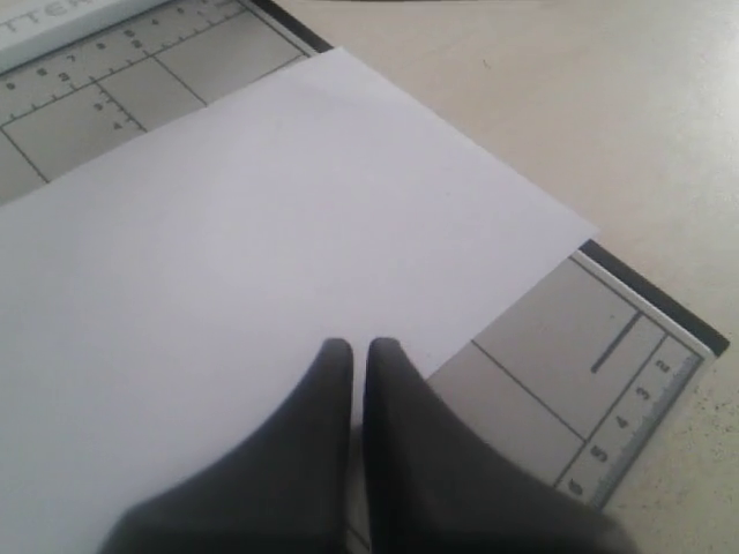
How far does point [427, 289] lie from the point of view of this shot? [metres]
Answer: 0.152
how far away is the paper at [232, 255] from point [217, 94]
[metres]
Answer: 0.063
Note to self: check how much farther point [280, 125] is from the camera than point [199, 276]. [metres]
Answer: 0.033
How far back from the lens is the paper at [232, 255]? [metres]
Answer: 0.153
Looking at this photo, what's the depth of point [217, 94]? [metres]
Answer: 0.185
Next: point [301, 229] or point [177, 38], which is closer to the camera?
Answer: point [301, 229]
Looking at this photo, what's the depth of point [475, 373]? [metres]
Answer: 0.141
